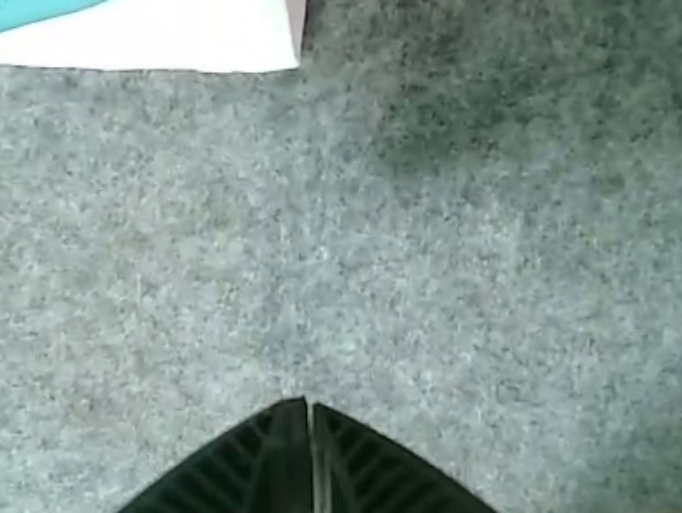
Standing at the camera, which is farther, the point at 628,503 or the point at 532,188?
the point at 628,503

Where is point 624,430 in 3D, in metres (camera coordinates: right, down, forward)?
(0.068, 0.042, 0.190)

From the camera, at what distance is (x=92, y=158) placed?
6.78 inches

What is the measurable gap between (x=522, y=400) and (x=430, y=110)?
7.2 cm

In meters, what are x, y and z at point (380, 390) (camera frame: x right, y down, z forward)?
(0.009, 0.032, 0.188)

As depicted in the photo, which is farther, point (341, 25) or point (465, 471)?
point (465, 471)

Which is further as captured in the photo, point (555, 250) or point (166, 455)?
point (166, 455)

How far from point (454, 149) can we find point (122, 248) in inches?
3.00

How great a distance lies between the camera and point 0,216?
17.7 centimetres

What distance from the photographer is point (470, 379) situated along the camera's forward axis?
0.185m

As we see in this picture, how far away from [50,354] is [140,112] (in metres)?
0.063

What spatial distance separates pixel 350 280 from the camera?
180mm

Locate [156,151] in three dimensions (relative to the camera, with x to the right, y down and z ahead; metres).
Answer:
(-0.039, -0.022, 0.171)

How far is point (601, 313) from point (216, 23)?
0.105 meters

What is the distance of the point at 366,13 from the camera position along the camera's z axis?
16.1cm

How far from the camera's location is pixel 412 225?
17.5 centimetres

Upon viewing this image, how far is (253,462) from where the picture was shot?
0.369 feet

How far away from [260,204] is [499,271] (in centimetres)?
5.5

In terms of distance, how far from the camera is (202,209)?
0.175m

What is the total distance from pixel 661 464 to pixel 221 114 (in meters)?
0.133

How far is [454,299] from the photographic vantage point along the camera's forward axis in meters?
0.180
